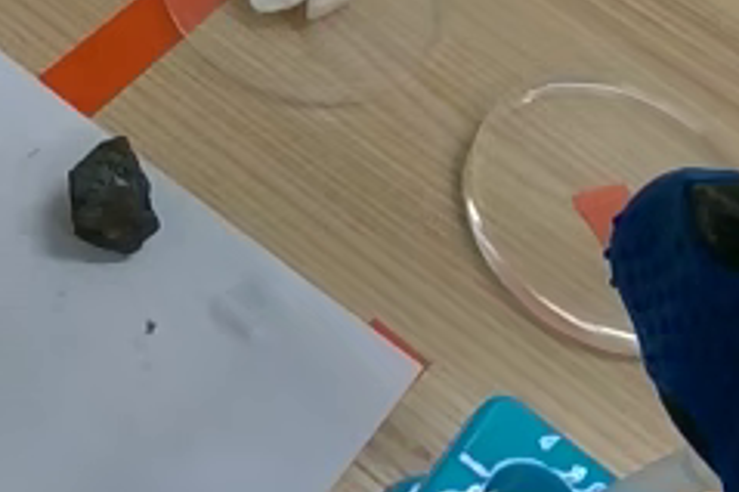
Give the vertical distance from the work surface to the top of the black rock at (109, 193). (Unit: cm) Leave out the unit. 1.9
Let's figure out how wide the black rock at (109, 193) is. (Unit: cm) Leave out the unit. 2.1
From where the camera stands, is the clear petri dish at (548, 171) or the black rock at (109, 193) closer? black rock
